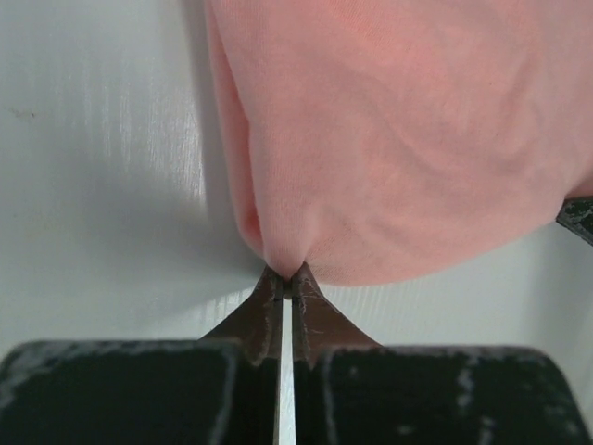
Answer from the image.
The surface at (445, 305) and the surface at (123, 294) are 16.2 centimetres apart.
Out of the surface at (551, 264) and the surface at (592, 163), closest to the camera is the surface at (592, 163).
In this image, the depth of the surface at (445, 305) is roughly 21.3 centimetres.
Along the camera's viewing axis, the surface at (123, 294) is 12.5 centimetres out.
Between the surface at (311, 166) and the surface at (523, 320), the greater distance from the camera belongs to the surface at (523, 320).
